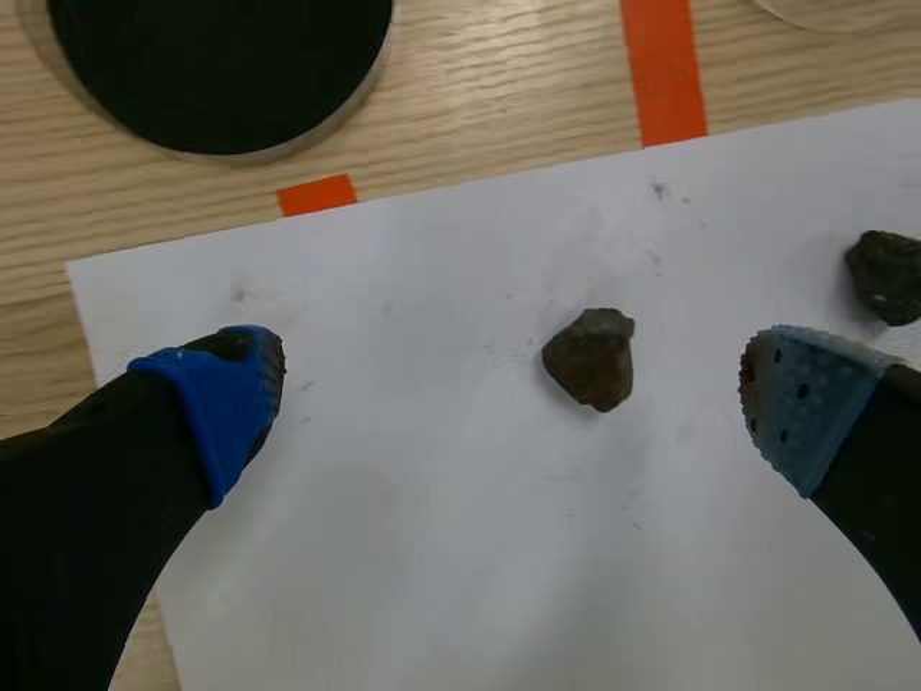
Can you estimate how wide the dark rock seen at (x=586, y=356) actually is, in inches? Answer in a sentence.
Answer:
In reality, the dark rock seen at (x=586, y=356) is 1.0 in wide.
